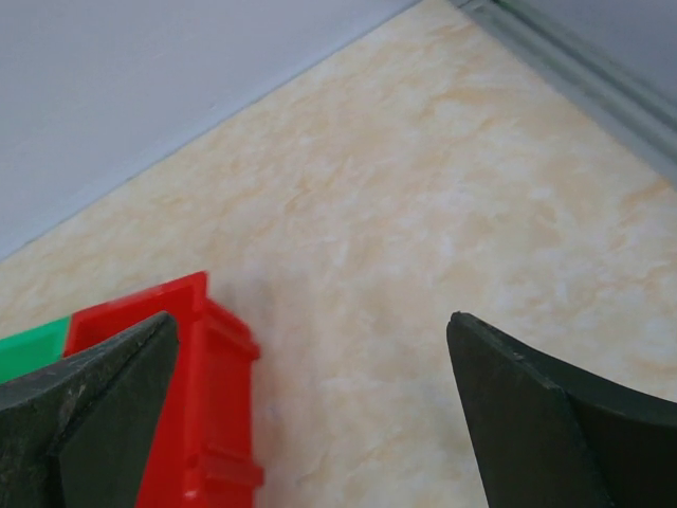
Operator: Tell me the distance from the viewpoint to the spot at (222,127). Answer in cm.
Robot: 52.9
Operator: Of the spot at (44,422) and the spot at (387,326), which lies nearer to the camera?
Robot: spot at (44,422)
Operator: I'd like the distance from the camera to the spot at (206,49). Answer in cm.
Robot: 50.0
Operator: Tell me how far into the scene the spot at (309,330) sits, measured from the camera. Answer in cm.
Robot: 34.6
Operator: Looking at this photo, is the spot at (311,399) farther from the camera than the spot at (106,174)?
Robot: No.
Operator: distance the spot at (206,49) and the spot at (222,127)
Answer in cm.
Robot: 8.5
